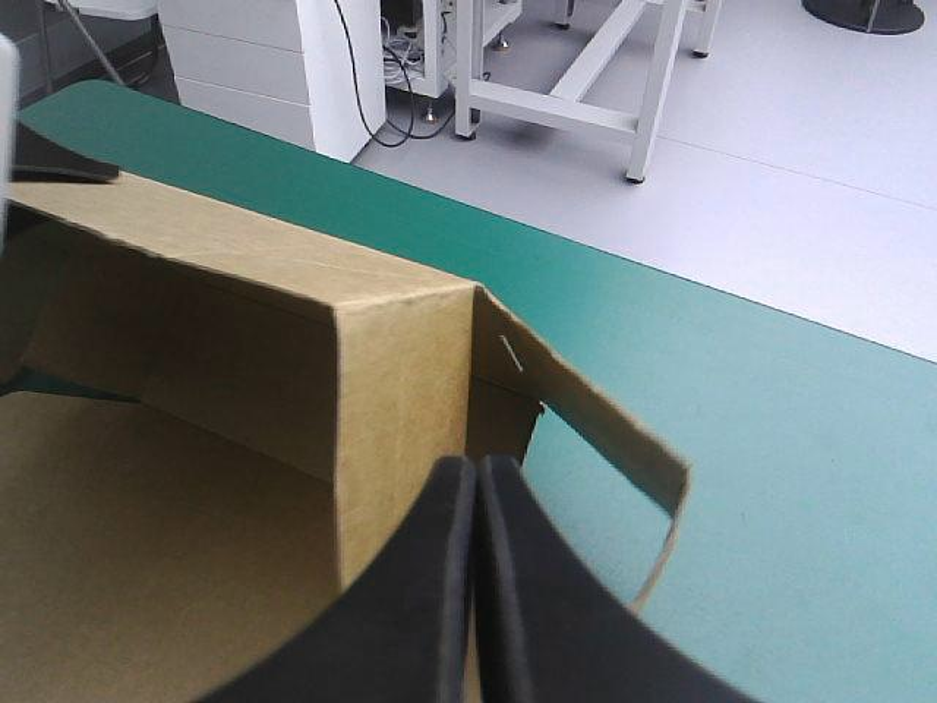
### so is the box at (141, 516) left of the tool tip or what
yep

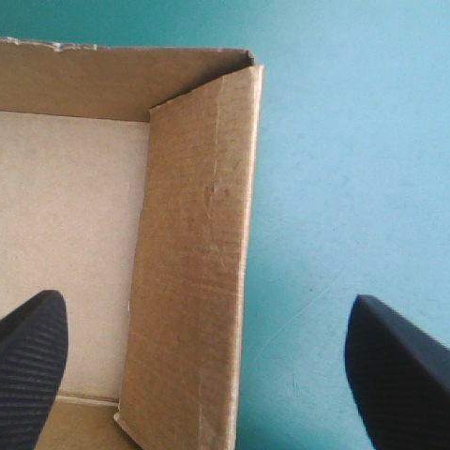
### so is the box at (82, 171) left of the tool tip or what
yep

